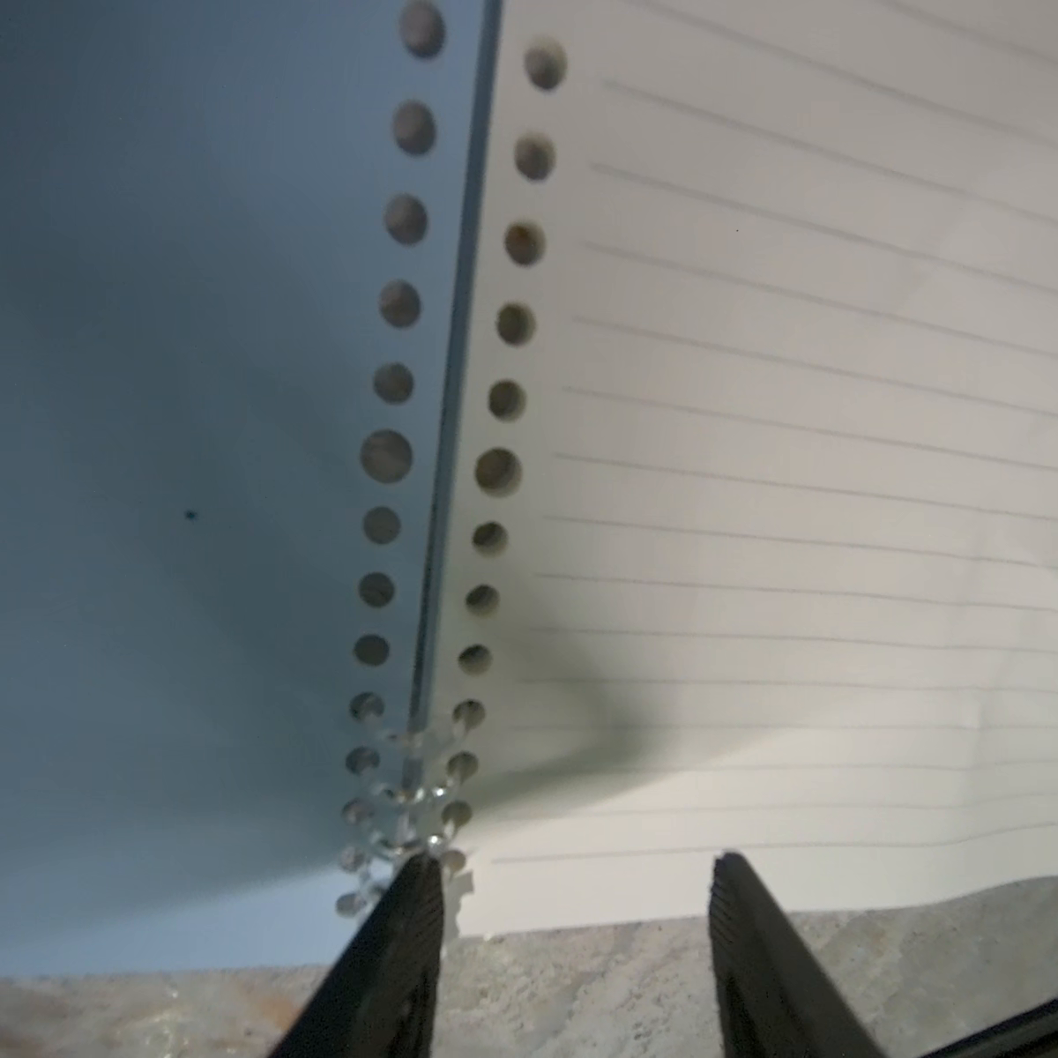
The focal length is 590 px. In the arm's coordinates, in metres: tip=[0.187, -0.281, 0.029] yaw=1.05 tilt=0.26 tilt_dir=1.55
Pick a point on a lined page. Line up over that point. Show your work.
Lined page: at (941, 292)
Going straight down, the gripper lands at: (554, 784)
Offset right in the image: about 0.066 m
Offset up in the image: about 0.083 m
Image right, in the arm's axes = (cos(yaw), sin(yaw)) = (cos(1.05), sin(1.05)) = (0.498, 0.867)
Image up, in the arm's axes = (-sin(yaw), cos(yaw)) = (-0.867, 0.498)
Move = offset right * image right + offset up * image up = 0.066 * (0.498, 0.867) + 0.083 * (-0.867, 0.498) = (-0.039, 0.099) m
Goal = tip + move = (0.187, -0.281) + (-0.039, 0.099) = (0.148, -0.182) m
Distance to move = sqrt((-0.039)^2 + 0.099^2) = 0.106 m
Already lined up (within 0.02 m)? 0.106 >= 0.02, so no
